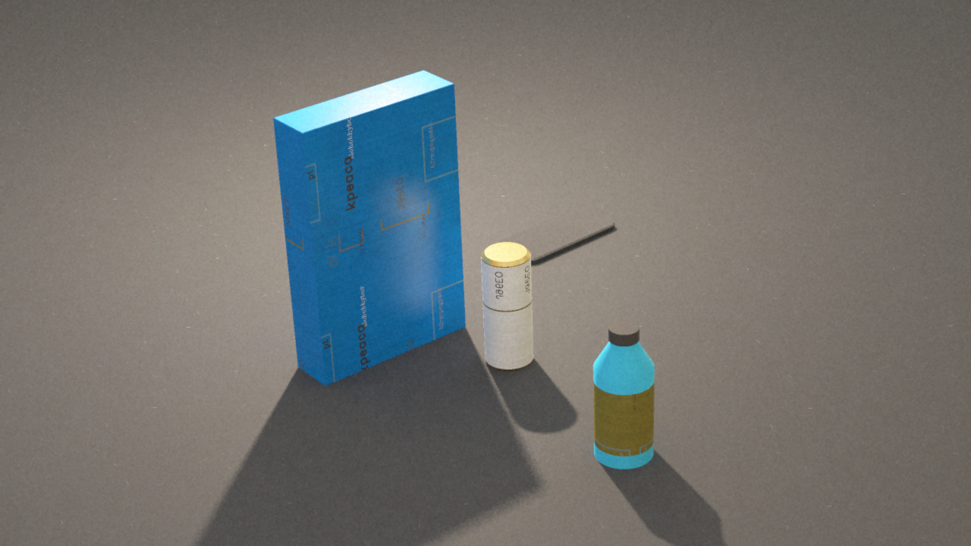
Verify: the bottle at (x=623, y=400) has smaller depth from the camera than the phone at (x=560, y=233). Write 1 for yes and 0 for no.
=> 1
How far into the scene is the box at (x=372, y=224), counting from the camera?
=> 184 cm
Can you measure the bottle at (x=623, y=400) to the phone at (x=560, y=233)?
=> 51 cm
